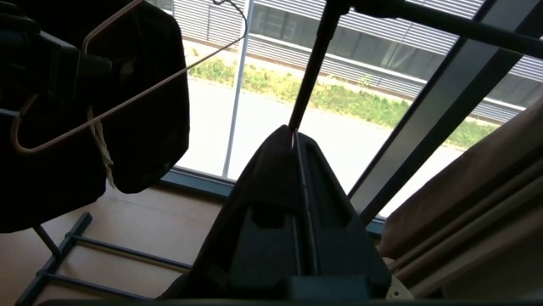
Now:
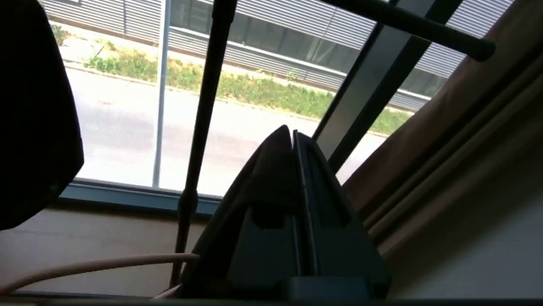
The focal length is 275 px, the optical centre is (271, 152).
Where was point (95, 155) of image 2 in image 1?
hidden
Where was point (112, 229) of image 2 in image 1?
[190, 211]
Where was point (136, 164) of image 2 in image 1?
[213, 157]
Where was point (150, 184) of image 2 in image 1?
[221, 174]
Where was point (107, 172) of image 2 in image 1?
[189, 162]
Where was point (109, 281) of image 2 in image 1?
[185, 256]
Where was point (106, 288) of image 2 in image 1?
[183, 261]
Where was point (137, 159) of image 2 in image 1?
[215, 153]
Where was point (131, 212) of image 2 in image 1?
[206, 199]
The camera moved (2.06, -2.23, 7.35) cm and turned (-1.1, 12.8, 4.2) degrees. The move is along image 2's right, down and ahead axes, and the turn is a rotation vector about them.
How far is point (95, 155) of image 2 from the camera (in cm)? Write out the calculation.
Same point in image 1: hidden, so can't triangulate
Depth ≈ 138.5 cm
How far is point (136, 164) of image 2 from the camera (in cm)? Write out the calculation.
Same point in image 1: (213, 157)
Lens distortion: small
Corrected for the turn = (213, 157) rotated by (1.1, -12.8, -4.2) degrees = (145, 159)
Disparity in x = 145 - 136 = 9 px, too small to triangulate
Depth ≈ 143.4 cm
